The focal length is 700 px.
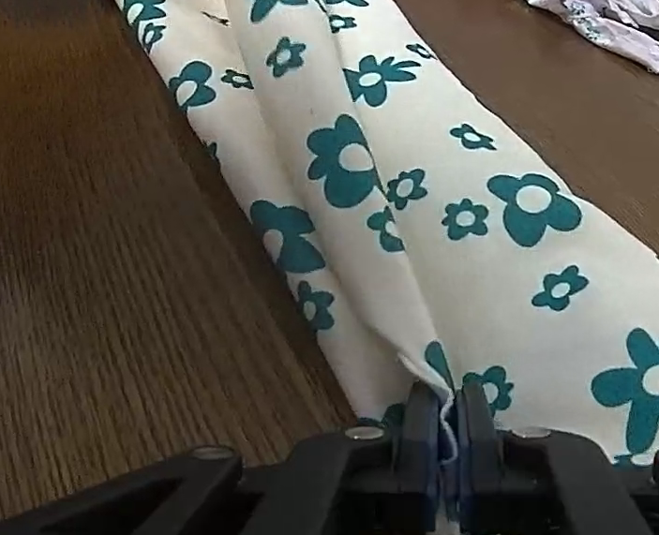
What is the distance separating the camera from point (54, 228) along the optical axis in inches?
7.88

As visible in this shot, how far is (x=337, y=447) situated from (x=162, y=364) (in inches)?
3.57

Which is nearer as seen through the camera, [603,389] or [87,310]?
[603,389]

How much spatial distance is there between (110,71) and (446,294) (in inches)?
6.54

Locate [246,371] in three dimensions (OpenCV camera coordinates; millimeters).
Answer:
(-21, 26, 177)

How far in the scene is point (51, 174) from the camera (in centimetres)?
21.6

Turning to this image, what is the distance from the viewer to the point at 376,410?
164mm

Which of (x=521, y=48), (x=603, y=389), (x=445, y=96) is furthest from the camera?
(x=521, y=48)

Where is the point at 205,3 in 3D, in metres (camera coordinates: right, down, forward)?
(-0.058, -0.115, 0.294)

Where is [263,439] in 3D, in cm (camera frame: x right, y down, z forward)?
(-1.6, 4.0, 16.3)

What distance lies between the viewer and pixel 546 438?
0.098m

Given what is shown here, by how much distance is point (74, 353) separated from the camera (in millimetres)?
171

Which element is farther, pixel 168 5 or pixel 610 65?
pixel 610 65

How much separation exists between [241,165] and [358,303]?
0.068m

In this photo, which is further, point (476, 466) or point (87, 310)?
point (87, 310)

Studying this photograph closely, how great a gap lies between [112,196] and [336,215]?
0.077 metres

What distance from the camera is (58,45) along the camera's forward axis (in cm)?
27.1

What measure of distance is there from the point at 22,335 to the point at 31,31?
0.165 m

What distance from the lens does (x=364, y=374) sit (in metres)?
0.169

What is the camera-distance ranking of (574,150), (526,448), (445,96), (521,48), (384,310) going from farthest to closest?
(521,48)
(574,150)
(445,96)
(384,310)
(526,448)

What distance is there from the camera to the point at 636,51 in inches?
14.20

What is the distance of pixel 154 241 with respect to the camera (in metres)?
0.203

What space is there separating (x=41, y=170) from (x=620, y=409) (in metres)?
0.185
